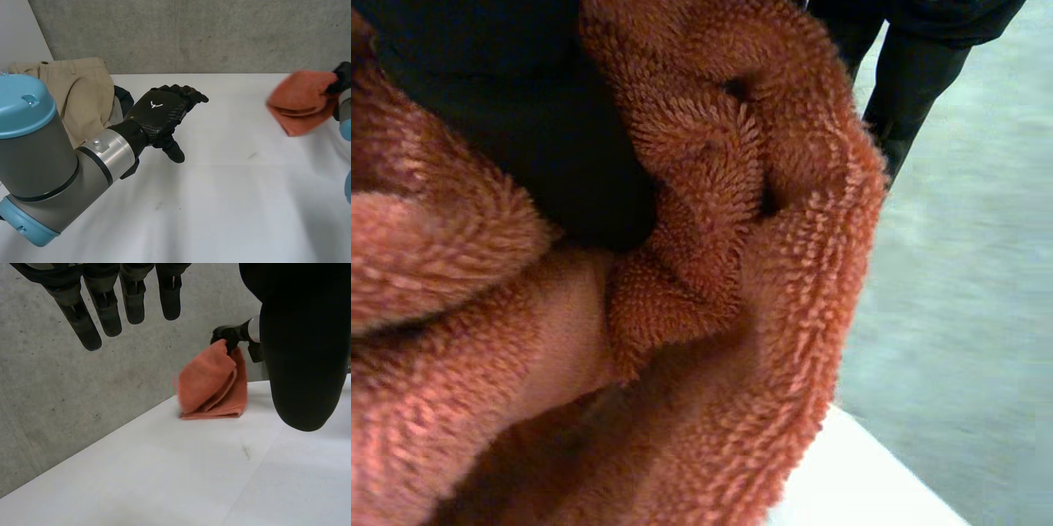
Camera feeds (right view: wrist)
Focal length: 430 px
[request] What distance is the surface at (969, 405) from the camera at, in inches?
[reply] It's about 23.2 in away.
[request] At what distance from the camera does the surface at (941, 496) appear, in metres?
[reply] Approximately 0.607 m.
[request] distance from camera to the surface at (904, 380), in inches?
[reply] It's 22.1 in away.
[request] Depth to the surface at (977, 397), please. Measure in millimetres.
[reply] Looks like 589 mm.
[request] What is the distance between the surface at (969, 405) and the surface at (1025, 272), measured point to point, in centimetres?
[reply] About 19.7 cm apart.
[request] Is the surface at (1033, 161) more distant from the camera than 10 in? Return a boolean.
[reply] True
